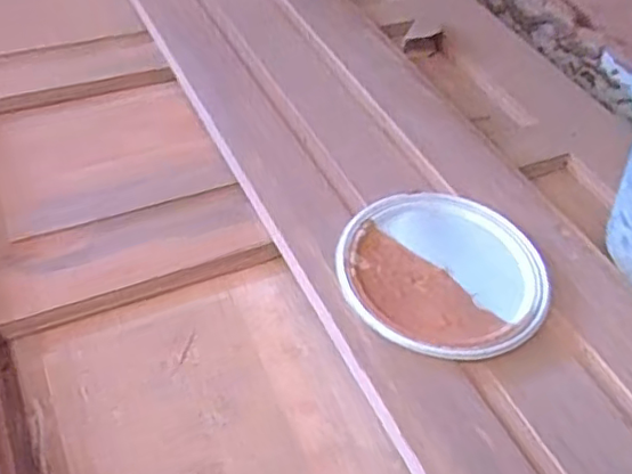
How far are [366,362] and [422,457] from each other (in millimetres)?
82

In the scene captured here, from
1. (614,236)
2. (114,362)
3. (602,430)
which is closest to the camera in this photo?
(602,430)

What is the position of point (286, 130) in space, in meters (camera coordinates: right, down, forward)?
(-0.039, -0.143, 0.898)

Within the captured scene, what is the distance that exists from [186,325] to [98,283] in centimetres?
8.6

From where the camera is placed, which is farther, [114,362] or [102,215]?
[102,215]

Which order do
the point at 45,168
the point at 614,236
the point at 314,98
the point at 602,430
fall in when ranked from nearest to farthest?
the point at 602,430 < the point at 614,236 < the point at 45,168 < the point at 314,98

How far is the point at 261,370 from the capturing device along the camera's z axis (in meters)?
0.539

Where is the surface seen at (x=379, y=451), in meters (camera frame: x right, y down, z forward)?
(0.046, 0.156, 0.485)

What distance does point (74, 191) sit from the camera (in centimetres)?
64.8

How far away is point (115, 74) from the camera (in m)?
0.793

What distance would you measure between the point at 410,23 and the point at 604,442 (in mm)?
623

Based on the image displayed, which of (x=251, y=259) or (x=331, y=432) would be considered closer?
(x=331, y=432)

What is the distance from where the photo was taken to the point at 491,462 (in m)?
0.467

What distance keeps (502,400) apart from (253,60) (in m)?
0.583

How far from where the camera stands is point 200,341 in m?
0.555

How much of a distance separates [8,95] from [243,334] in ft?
1.379

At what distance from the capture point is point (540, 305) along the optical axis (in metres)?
0.553

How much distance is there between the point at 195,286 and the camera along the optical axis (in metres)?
0.594

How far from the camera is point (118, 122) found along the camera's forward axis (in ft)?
2.412

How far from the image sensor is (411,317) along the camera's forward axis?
0.542 m

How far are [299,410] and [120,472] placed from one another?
0.136 m

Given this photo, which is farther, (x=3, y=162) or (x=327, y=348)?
(x=3, y=162)

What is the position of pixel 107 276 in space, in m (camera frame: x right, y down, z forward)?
(-0.181, 0.034, 0.581)
